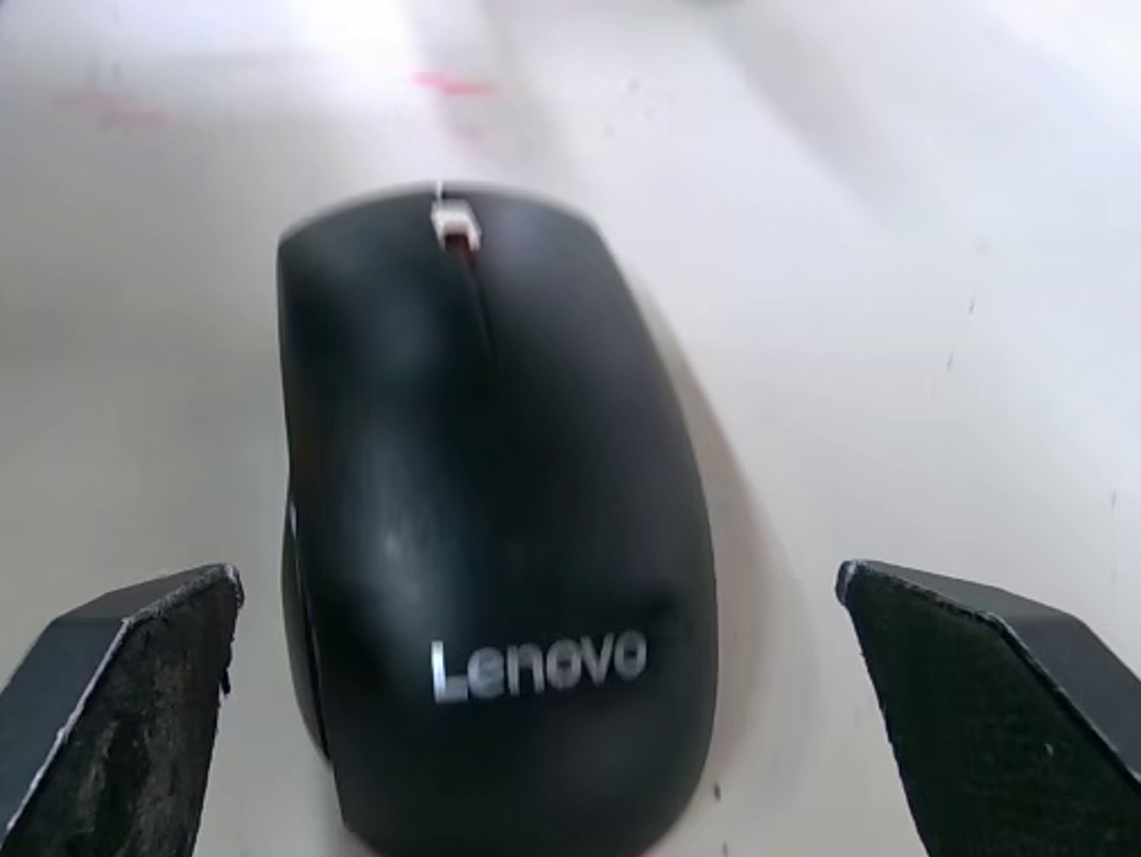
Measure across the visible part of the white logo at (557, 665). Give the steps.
Physical span ~ 2.8 cm
Edges: (432, 673), (644, 660)
Span in the image = sqrt((644 - 432)**2 + (673 - 660)**2) = 212 px
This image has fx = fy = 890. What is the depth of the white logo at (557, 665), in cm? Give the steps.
Depth = focal length * physical span / span in the image = 890 * 2.8 / 212 = 11.8 cm
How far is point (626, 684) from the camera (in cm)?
11.6
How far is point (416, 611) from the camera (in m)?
0.114
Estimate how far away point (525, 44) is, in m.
0.260
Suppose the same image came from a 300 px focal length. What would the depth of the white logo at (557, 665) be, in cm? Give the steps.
Depth = focal length * physical span / span in the image = 300 * 2.8 / 212 = 4.0 cm
